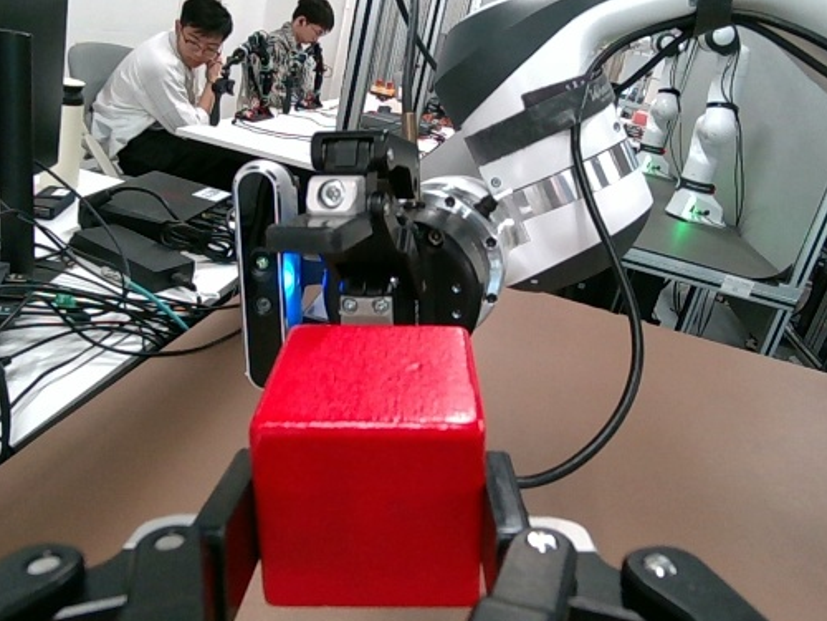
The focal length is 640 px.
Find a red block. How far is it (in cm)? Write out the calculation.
Pixel: (366, 464)
Endpoints: (252, 465), (485, 465)
Apparent size = 485 − 252 = 233 px
Actual size ≈ 4.9 cm
Distance from the camera = focal length × actual size ÷ apparent size = 640 × 4.9 ÷ 233 = 13.5 cm
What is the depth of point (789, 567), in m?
0.68
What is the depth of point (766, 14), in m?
0.36
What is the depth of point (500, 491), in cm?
13.7
